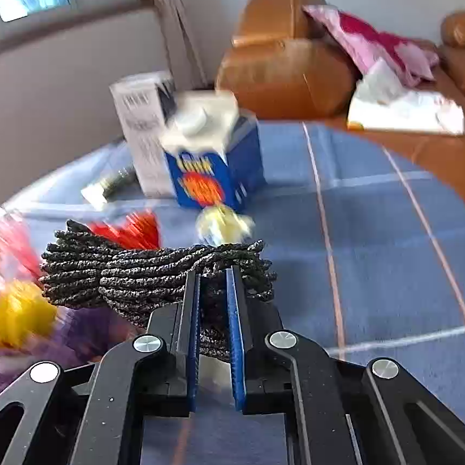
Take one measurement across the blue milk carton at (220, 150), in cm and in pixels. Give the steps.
Physical span ≈ 9.3 cm
Endpoints: (165, 158), (259, 145)
Apparent span = sqrt((259 - 165)^2 + (158 - 145)^2) = 95 px
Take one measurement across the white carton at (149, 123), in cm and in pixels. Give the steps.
Physical span ≈ 13.8 cm
Endpoints: (139, 74), (164, 196)
Apparent span = sqrt((164 - 139)^2 + (196 - 74)^2) = 125 px
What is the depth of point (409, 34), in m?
1.863
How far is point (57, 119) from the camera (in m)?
1.597
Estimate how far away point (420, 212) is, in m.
0.255
